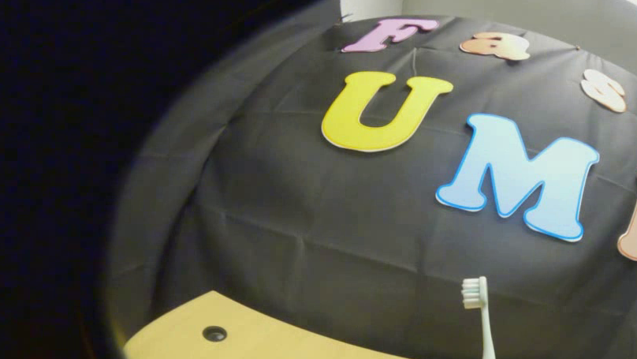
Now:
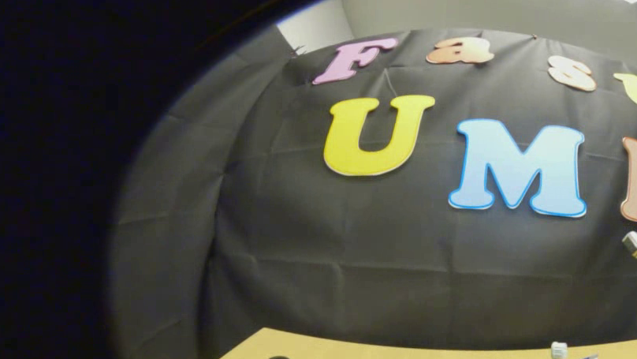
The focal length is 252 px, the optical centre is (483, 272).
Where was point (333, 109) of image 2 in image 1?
[348, 78]
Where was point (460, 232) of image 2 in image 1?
[440, 231]
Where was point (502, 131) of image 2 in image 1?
[514, 133]
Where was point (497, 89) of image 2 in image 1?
[521, 89]
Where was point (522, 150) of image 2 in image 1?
[529, 157]
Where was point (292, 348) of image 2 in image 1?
[233, 320]
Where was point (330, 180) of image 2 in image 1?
[320, 148]
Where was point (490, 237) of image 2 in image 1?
[471, 243]
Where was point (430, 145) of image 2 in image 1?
[433, 132]
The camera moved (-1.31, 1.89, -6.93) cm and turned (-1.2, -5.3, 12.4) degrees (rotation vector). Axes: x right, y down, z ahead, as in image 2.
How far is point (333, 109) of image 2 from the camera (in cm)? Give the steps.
Same point in image 1: (348, 78)
Lens distortion: too large to triangulate
Depth by eye ≈ 58.1 cm
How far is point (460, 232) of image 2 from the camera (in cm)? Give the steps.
Same point in image 1: (440, 231)
Lens distortion: too large to triangulate
Depth by eye ≈ 70.3 cm
